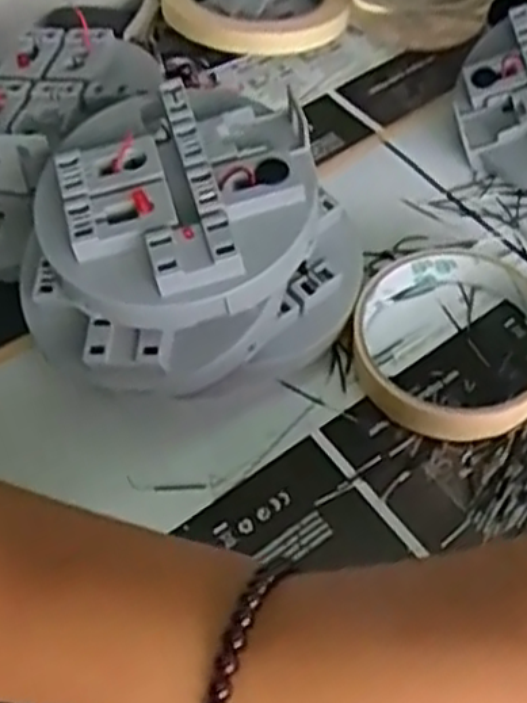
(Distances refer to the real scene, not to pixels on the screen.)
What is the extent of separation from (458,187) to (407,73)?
0.089 metres

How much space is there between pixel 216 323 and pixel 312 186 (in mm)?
62

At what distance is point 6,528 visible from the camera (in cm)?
25.8

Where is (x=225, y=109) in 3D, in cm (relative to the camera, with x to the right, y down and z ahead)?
(-1.4, -9.2, 32.7)

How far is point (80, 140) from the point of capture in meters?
0.329

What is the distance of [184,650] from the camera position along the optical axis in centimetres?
20.6

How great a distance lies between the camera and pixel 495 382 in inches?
13.85

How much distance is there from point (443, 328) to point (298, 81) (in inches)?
6.65

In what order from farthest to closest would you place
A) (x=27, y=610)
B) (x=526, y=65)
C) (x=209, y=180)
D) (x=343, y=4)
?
(x=343, y=4) → (x=526, y=65) → (x=209, y=180) → (x=27, y=610)

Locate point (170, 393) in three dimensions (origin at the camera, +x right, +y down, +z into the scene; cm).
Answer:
(-3.4, 1.5, 32.6)

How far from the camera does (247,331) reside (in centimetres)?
31.3

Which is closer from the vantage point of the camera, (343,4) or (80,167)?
(80,167)

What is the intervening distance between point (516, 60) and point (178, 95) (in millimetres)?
177

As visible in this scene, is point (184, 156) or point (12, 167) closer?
point (184, 156)

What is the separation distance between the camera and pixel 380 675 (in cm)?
19.8

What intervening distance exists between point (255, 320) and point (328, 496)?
73 mm

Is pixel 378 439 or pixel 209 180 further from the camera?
pixel 378 439

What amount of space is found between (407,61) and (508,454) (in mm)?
241

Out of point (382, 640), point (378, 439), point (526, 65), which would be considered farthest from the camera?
point (526, 65)

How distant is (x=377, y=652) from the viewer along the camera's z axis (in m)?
0.201

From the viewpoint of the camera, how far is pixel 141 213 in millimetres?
306

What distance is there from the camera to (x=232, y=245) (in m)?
0.291

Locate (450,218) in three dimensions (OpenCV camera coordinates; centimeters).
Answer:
(8.8, -6.2, 40.4)
